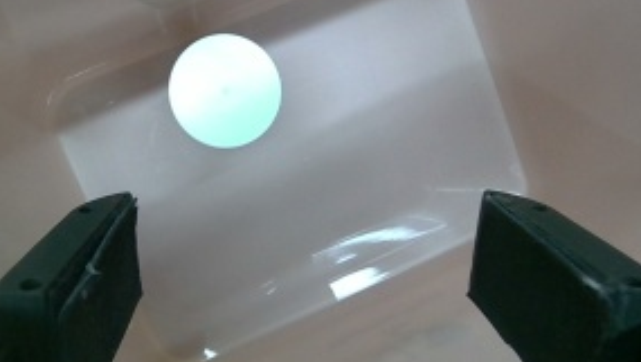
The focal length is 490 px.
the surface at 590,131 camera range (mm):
222
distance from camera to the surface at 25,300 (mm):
60
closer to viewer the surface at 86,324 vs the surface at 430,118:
surface at 86,324
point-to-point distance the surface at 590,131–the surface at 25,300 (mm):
225
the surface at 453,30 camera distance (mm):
250
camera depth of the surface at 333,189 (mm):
242
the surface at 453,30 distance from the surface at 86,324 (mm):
227
